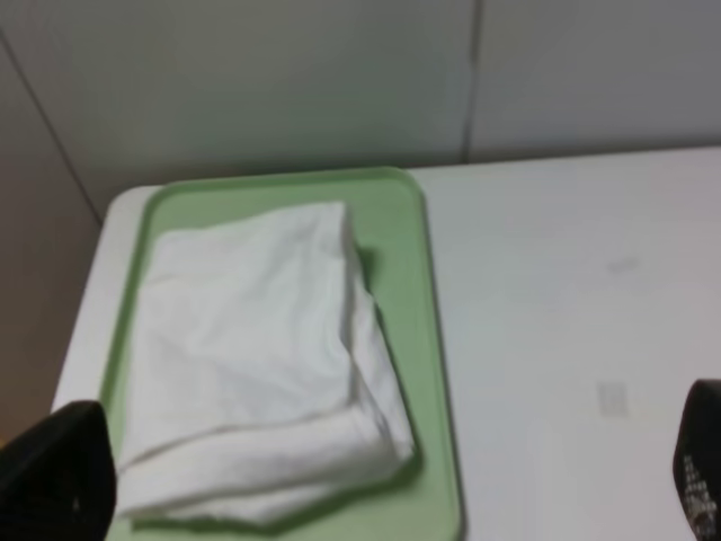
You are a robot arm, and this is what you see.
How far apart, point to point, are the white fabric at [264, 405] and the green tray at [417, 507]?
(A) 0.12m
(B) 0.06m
(A) 0.12m
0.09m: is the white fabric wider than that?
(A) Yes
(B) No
(A) Yes
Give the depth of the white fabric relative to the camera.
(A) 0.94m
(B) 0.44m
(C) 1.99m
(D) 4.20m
(B) 0.44m
